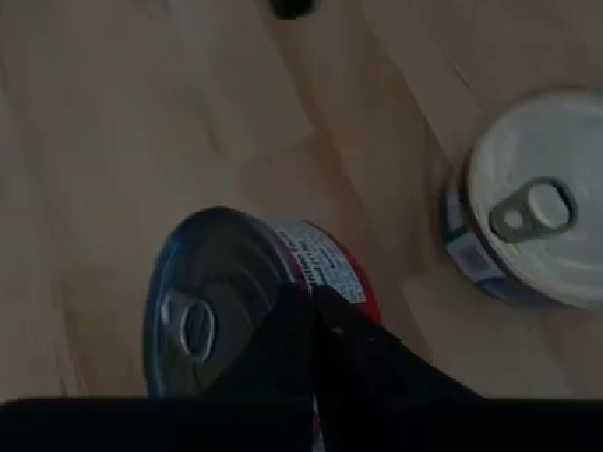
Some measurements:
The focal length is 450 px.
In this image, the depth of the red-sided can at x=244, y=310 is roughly 11.7 cm.
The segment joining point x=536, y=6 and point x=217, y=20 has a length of 16.3 cm.
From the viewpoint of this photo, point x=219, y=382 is 6.1 cm away.
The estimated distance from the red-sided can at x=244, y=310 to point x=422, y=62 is 16.7 cm.
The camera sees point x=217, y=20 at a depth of 22.9 cm.
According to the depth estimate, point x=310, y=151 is 21.2 cm from the camera.
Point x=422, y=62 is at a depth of 22.6 cm.
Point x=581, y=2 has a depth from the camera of 23.7 cm.
